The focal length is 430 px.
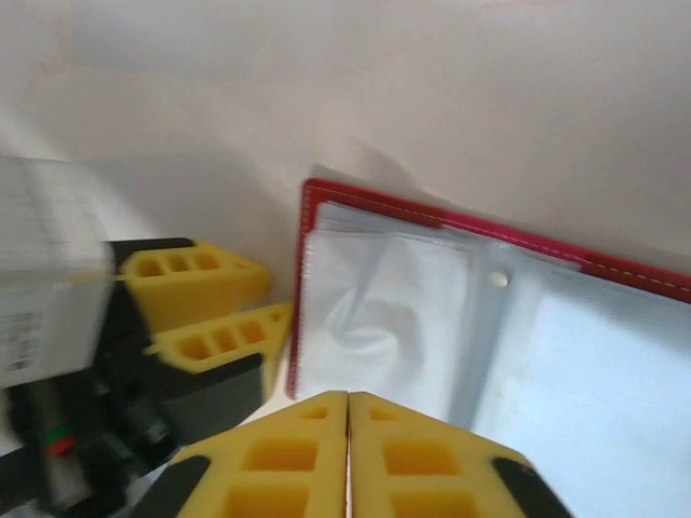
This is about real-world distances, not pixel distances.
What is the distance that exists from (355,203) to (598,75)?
8.5 centimetres

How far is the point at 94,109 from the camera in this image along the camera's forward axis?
0.262m

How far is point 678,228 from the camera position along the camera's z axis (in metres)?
0.105

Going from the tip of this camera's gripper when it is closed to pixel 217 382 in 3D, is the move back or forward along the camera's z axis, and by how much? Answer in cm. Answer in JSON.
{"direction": "forward", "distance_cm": 4.8}

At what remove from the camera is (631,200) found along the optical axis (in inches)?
4.32

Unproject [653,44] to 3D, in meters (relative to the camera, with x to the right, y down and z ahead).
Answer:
(0.074, -0.051, 0.100)

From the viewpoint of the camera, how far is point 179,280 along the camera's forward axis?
0.167m

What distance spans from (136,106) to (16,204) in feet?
0.540

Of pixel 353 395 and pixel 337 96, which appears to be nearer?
pixel 353 395

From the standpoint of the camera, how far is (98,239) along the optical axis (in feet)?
0.322

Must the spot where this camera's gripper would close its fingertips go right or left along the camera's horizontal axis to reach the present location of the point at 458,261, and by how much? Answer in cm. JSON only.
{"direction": "right", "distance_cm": 3.7}

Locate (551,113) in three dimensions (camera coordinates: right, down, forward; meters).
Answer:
(0.057, -0.040, 0.116)

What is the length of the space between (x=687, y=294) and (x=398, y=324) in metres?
0.088

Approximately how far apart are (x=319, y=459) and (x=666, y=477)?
0.113 m

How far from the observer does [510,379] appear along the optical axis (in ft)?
0.453

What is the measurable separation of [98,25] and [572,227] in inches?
10.40

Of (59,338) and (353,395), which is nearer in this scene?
(353,395)

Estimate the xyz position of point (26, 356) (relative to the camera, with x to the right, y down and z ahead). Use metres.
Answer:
(-0.079, 0.024, 0.104)

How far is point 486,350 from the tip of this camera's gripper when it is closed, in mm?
66

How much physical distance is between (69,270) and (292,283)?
0.108 metres

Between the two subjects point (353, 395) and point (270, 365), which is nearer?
point (353, 395)

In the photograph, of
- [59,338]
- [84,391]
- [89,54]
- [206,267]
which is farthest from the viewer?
[89,54]

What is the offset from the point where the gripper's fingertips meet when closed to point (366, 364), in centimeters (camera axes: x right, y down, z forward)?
(0.8, 1.0, 8.2)

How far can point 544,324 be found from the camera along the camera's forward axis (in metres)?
0.127

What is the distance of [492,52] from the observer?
12.1 centimetres

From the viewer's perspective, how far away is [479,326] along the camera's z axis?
0.140 m

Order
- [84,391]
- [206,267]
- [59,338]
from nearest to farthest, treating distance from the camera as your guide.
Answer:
[59,338] < [84,391] < [206,267]
